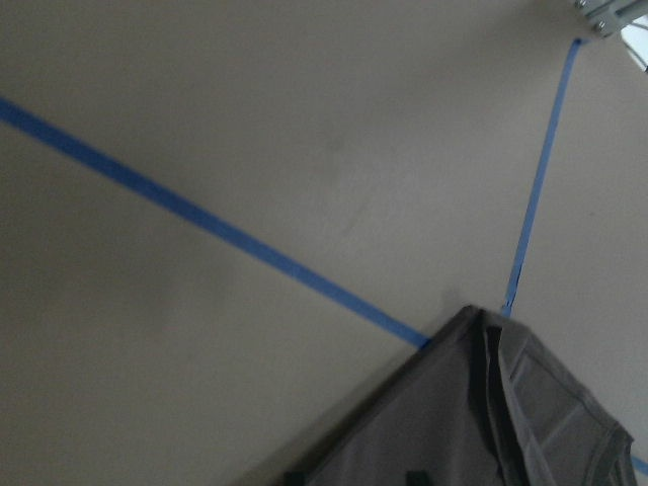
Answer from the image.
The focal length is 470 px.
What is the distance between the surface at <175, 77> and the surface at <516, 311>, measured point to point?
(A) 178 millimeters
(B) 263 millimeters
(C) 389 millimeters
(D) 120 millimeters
B
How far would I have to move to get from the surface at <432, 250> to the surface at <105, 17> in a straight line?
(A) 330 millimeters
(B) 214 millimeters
B
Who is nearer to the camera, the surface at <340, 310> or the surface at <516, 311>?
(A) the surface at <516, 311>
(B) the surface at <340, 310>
B
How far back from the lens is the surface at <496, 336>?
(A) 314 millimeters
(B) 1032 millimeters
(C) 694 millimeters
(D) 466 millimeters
A
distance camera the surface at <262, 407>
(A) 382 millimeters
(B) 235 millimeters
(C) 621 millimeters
B
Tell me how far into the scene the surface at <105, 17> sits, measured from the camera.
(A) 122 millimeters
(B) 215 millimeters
B
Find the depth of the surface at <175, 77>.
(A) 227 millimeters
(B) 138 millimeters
A
